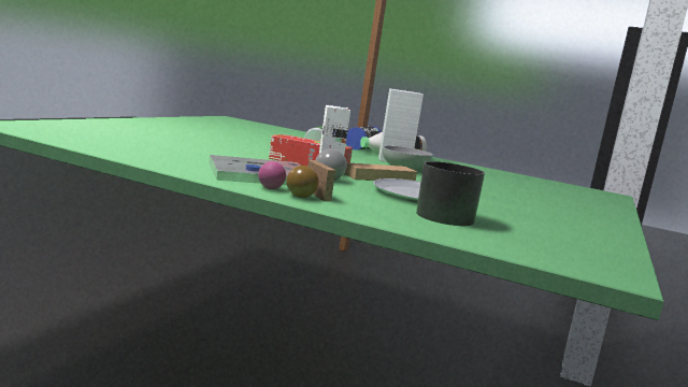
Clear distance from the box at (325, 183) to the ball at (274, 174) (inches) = 2 inches
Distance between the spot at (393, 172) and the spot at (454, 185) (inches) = 14 inches
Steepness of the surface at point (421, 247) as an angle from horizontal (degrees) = 90°
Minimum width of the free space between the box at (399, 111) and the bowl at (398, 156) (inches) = 1 inch
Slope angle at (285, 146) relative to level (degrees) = 90°
